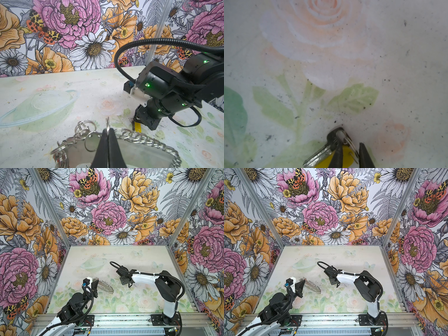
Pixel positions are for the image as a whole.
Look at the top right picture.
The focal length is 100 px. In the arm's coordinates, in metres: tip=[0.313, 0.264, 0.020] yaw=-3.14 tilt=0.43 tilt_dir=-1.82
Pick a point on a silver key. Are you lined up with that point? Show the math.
Silver key: pixel (322, 153)
Spot straight below the gripper: (348, 143)
Offset right in the picture ≈ -0.027 m
Offset up in the picture ≈ -0.008 m
Picture right, in the arm's axes = (cos(yaw), sin(yaw)) = (cos(-3.14), sin(-3.14)) = (-1.000, -0.002)
Picture up, in the arm's axes = (-sin(yaw), cos(yaw)) = (0.002, -1.000)
Move = offset right · picture right + offset up · picture up = -0.027 · (-1.000, -0.002) + (-0.008) · (0.002, -1.000) = (0.027, 0.008) m
Goal = tip + move = (0.313, 0.264) + (0.027, 0.008) = (0.340, 0.272) m
Length of the move = √(0.027² + 0.008²) = 0.028 m
Lined up (within 0.02 m)? 0.028 ≥ 0.02, so no
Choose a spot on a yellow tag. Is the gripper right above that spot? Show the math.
Yellow tag: pixel (348, 158)
Spot straight below the gripper: (348, 143)
Offset right in the picture ≈ -0.001 m
Offset up in the picture ≈ -0.015 m
Picture right, in the arm's axes = (cos(yaw), sin(yaw)) = (cos(-3.14), sin(-3.14)) = (-1.000, -0.002)
Picture up, in the arm's axes = (-sin(yaw), cos(yaw)) = (0.002, -1.000)
Move = offset right · picture right + offset up · picture up = -0.001 · (-1.000, -0.002) + (-0.015) · (0.002, -1.000) = (0.001, 0.015) m
Goal = tip + move = (0.313, 0.264) + (0.001, 0.015) = (0.314, 0.279) m
Length of the move = √(0.001² + 0.015²) = 0.015 m
Lined up (within 0.02 m)? 0.015 < 0.02, so yes
